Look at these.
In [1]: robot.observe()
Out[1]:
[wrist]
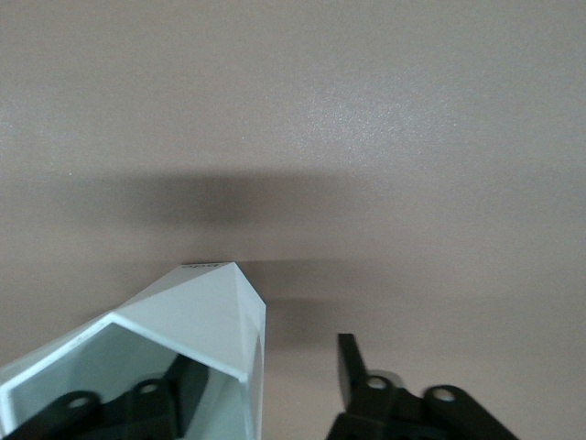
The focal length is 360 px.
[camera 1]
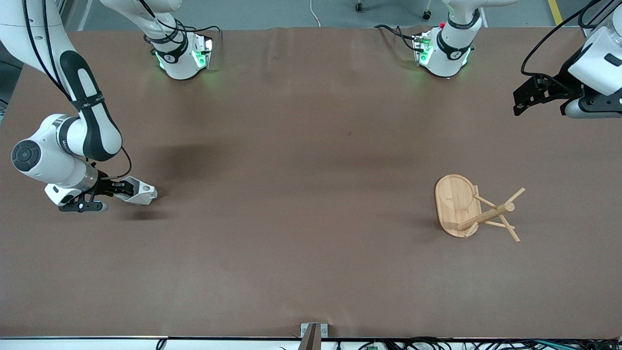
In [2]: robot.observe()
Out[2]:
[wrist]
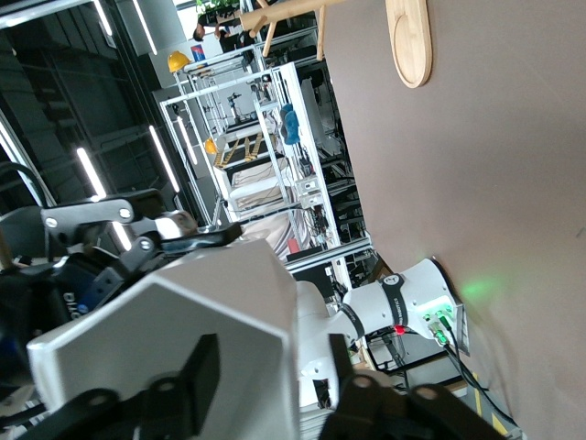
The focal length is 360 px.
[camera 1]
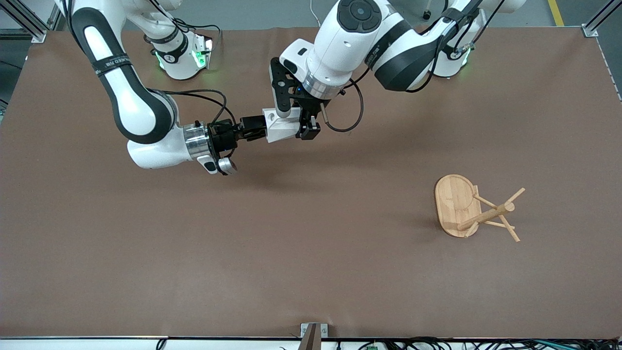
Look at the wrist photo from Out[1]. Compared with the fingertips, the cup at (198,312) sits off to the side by 28mm left.
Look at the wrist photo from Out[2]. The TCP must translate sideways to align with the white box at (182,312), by 45mm left.
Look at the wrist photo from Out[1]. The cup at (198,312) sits 141mm from the camera.
